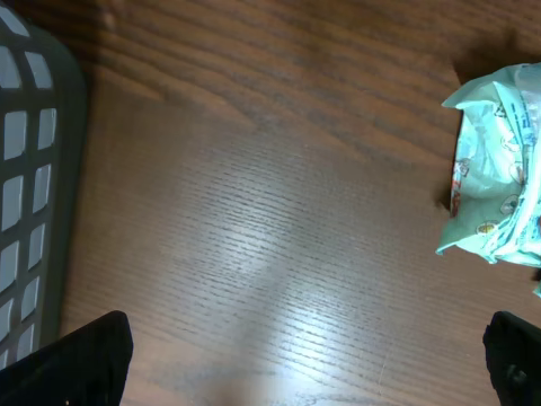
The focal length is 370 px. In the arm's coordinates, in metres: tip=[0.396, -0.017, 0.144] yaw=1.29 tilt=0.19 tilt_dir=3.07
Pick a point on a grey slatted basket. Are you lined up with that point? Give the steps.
Grey slatted basket: pixel (14, 88)
Where the gripper would land: (313, 191)
Error right in the picture ≈ -0.131 m
Error up in the picture ≈ 0.062 m
Picture right, in the arm's axes = (cos(yaw), sin(yaw)) = (cos(1.29), sin(1.29)) = (0.277, 0.961)
Picture up, in the arm's axes = (-sin(yaw), cos(yaw)) = (-0.961, 0.277)
Move = error right × picture right + error up × picture up = -0.131 × (0.277, 0.961) + 0.062 × (-0.961, 0.277) = (-0.096, -0.109) m
Target = tip + move = (0.396, -0.017) + (-0.096, -0.109) = (0.300, -0.126) m
Length of the move = √((-0.096)² + (-0.109)²) = 0.145 m
Lined up (within 0.02 m)? 0.145 ≥ 0.02, so no
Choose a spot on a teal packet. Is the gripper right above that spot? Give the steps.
Teal packet: pixel (517, 103)
Where the gripper would land: (313, 191)
Error right in the picture ≈ 0.101 m
Error up in the picture ≈ 0.059 m
Picture right, in the arm's axes = (cos(yaw), sin(yaw)) = (cos(1.29), sin(1.29)) = (0.277, 0.961)
Picture up, in the arm's axes = (-sin(yaw), cos(yaw)) = (-0.961, 0.277)
Move = error right × picture right + error up × picture up = 0.101 × (0.277, 0.961) + 0.059 × (-0.961, 0.277) = (-0.029, 0.113) m
Target = tip + move = (0.396, -0.017) + (-0.029, 0.113) = (0.367, 0.096) m
Length of the move = √((-0.029)² + 0.113²) = 0.117 m
Lined up (within 0.02 m)? 0.117 ≥ 0.02, so no
